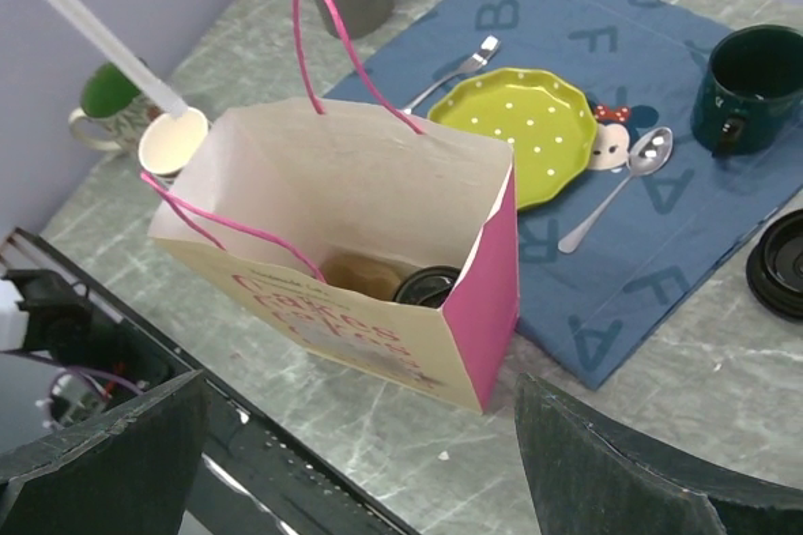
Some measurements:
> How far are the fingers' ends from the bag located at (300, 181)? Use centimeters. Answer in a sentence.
The gap is 34.4 cm.
